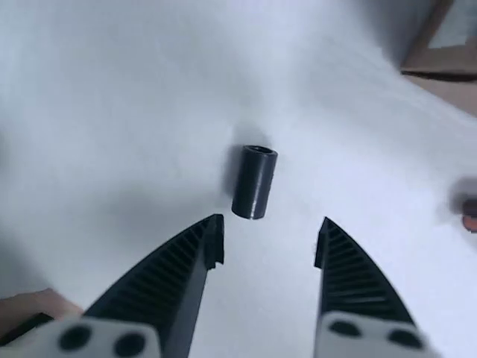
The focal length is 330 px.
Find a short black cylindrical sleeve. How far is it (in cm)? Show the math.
Position in the image: (254, 182)
Opposite edges: (246, 219), (260, 146)
Apparent size = sqrt((260 - 246)**2 + (219 - 146)**2) = 74 px
Physical size ~ 3.6 cm
Depth = focal length * physical size / apparent size = 330 * 3.6 / 74 = 16.1 cm
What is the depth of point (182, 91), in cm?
16.4
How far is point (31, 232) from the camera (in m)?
0.19
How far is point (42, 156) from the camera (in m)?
0.18
